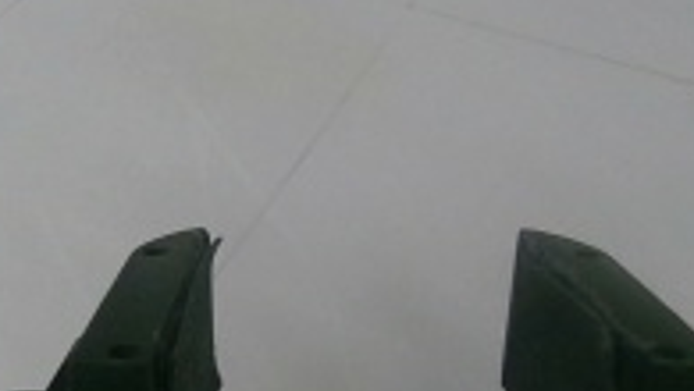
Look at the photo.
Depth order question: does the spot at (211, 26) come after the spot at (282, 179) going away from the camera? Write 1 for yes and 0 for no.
1
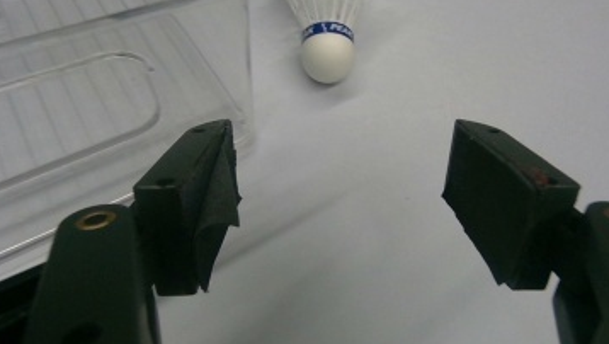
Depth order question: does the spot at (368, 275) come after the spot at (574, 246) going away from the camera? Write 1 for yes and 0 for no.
1
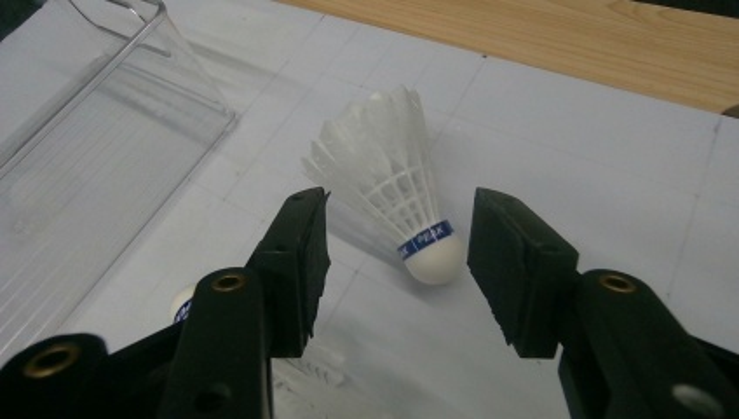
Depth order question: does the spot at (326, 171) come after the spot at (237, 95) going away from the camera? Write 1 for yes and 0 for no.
0
